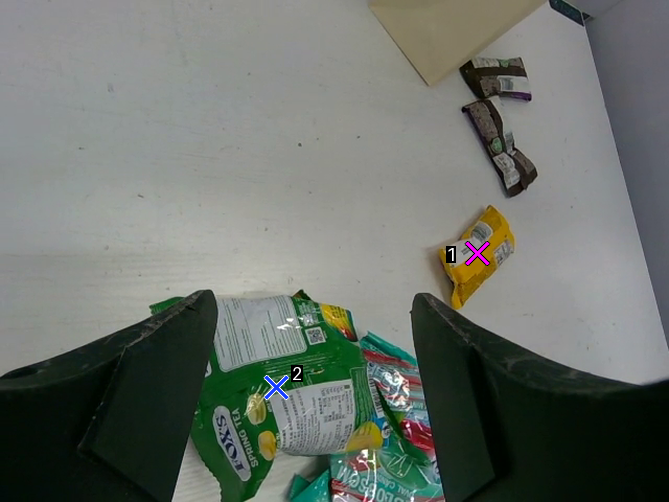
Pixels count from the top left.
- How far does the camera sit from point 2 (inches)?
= 9.8
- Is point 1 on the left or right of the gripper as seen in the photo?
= right
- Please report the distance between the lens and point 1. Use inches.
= 16.5
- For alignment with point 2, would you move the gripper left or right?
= left
